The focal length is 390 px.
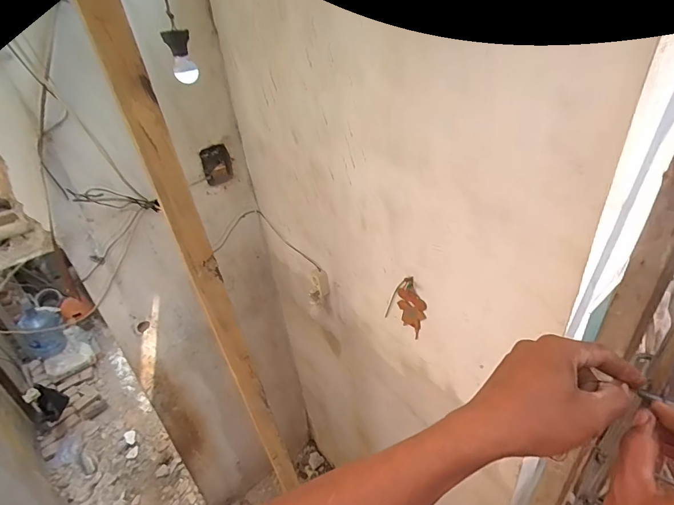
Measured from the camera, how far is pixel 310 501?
0.274 m

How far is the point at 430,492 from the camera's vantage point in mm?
278

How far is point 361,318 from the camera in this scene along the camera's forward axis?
1473mm

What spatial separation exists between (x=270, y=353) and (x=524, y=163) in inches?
68.37

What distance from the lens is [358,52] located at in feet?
3.046

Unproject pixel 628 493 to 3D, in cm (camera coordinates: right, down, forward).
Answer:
(20.2, 16.7, 27.0)

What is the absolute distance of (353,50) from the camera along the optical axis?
935 millimetres

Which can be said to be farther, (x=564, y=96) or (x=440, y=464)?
(x=564, y=96)

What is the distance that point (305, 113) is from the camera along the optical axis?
3.909ft

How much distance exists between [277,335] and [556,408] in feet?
6.406

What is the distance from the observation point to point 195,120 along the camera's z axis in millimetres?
1477

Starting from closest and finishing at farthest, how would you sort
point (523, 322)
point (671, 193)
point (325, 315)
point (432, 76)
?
point (671, 193) < point (432, 76) < point (523, 322) < point (325, 315)

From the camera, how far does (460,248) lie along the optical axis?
3.031 feet

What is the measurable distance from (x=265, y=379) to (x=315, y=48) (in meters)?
1.707

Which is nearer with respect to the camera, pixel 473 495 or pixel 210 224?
pixel 210 224

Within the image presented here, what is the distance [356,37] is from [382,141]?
0.248m

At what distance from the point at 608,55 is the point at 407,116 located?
1.262 ft

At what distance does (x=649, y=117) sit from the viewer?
0.620 m

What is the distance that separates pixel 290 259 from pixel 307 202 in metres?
0.615

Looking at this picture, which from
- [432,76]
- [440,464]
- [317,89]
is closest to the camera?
[440,464]

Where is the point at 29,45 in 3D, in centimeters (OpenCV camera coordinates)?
(-84.8, -57.1, 107.5)

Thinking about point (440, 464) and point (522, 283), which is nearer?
point (440, 464)

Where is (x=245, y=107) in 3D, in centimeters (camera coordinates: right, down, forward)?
(-34.1, -53.8, 144.8)
